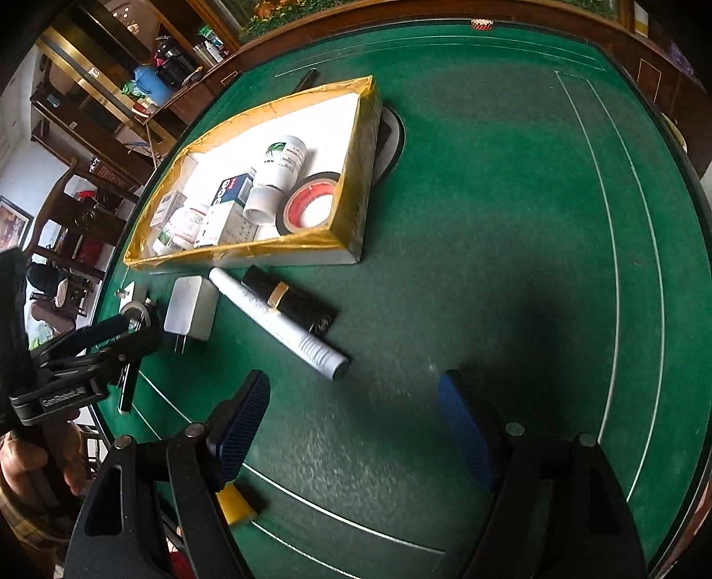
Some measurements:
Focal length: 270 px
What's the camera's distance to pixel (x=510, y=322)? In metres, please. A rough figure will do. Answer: Approx. 0.12 m
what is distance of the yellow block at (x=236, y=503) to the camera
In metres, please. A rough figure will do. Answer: Approx. 0.13 m
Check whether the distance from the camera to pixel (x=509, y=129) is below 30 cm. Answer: Yes
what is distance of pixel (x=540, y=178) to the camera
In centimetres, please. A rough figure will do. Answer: Approx. 14 cm
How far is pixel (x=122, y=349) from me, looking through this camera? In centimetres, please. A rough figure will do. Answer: Approx. 13 cm
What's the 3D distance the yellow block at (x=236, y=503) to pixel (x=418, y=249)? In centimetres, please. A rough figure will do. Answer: Approx. 20 cm
